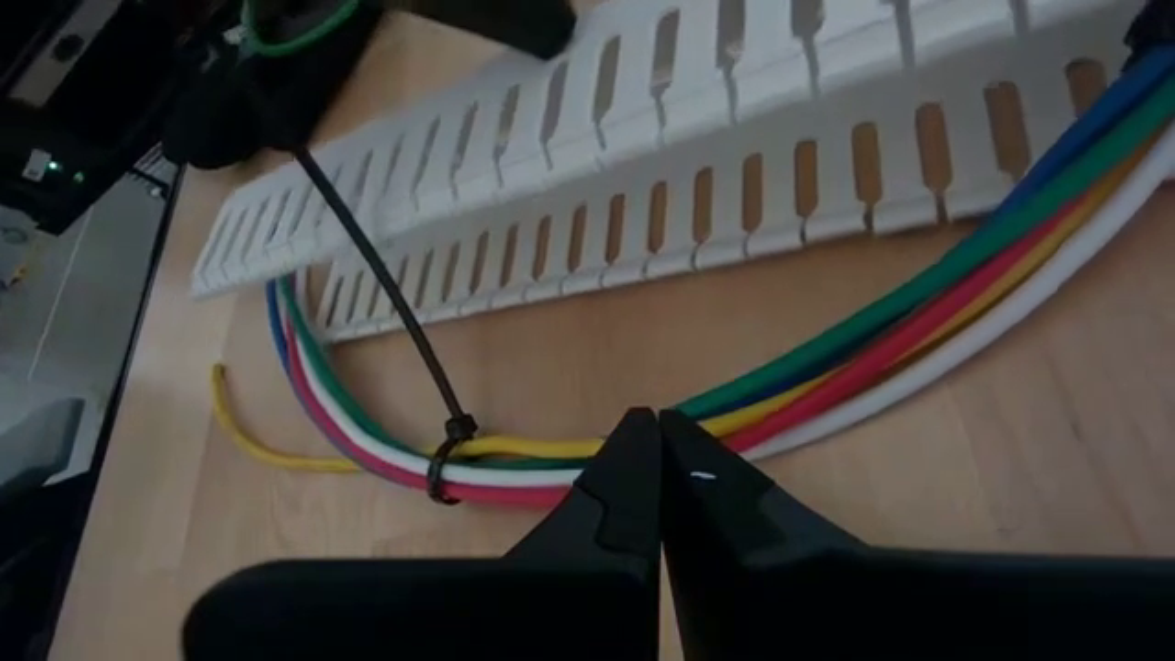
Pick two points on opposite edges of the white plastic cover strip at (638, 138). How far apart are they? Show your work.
Real size ≈ 19.7 cm
Endpoints: (345, 196), (1120, 44)
Size in the image = √((1120 − 345)² + (196 − 44)²) = 790 px
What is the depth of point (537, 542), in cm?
6.2
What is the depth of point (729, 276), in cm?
15.7
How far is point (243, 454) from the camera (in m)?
0.265
